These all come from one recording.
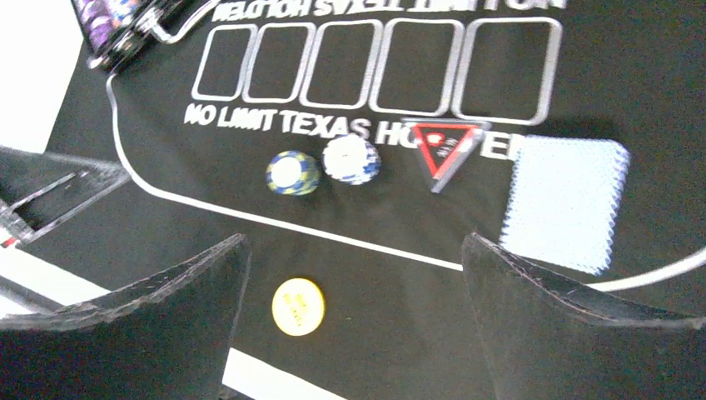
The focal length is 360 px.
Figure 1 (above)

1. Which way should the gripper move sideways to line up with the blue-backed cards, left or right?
right
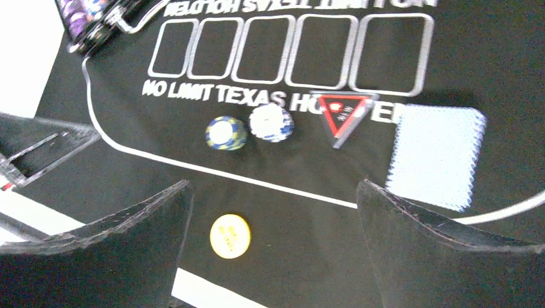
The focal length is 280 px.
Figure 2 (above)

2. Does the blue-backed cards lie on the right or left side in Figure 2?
right
